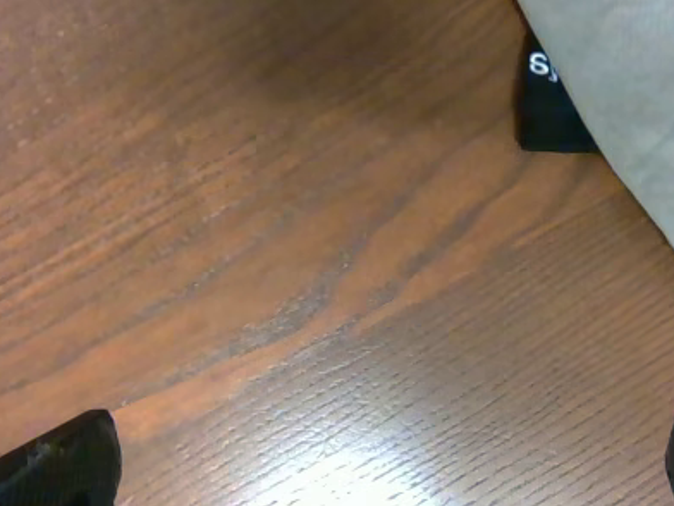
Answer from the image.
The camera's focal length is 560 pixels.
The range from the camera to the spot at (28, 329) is 0.24 m.
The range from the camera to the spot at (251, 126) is 0.23 m.
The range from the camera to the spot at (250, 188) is 0.23 m.
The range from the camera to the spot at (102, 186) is 0.24 m.
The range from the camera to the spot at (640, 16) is 0.20 m.
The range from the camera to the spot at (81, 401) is 0.24 m.
